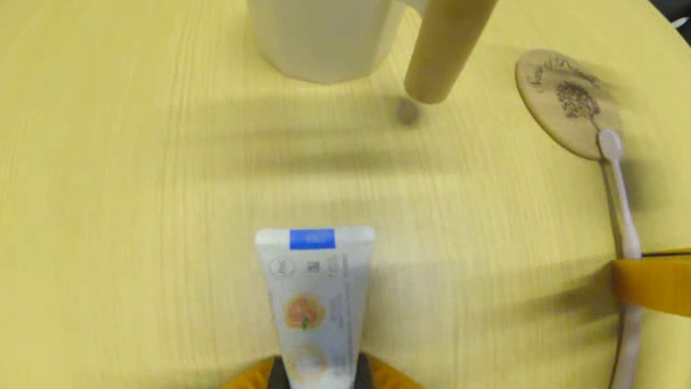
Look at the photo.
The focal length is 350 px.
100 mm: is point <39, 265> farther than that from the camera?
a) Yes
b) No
a

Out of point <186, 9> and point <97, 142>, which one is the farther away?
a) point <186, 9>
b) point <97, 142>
a

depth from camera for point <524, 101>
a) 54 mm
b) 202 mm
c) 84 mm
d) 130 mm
b

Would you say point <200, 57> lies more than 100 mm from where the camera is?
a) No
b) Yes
b

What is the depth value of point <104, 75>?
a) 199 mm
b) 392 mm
a

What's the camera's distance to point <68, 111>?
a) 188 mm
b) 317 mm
a

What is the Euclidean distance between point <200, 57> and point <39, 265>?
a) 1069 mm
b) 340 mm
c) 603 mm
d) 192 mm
d

